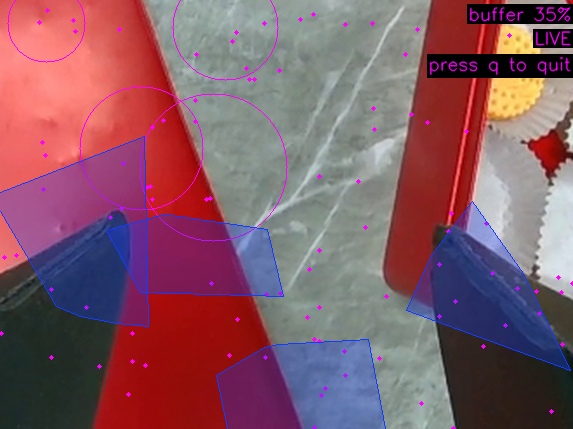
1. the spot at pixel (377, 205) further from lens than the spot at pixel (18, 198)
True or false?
True
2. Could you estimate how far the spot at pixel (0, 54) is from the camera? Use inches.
11.2 in
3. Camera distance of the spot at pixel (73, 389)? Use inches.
4.7 in
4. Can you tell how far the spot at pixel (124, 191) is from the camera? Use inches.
11.9 in
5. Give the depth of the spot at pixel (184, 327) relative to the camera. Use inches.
12.4 in
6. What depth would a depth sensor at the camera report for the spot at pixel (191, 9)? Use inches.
12.0 in
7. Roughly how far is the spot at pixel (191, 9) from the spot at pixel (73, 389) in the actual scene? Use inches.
8.8 in
